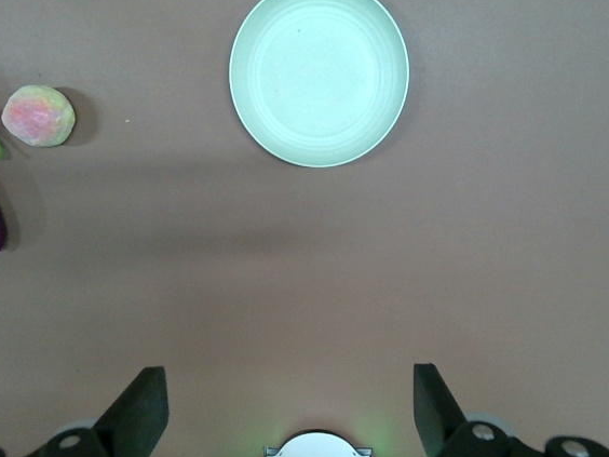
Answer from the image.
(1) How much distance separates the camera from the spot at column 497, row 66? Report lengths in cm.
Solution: 51.0 cm.
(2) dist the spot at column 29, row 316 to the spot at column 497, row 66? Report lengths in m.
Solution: 0.758 m.
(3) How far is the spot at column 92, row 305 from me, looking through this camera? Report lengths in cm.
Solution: 64.0 cm.
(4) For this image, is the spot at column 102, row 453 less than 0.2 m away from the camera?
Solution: Yes.
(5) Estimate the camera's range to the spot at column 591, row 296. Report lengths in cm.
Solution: 58.4 cm.
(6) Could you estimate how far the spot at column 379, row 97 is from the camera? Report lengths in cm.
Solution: 52.5 cm.
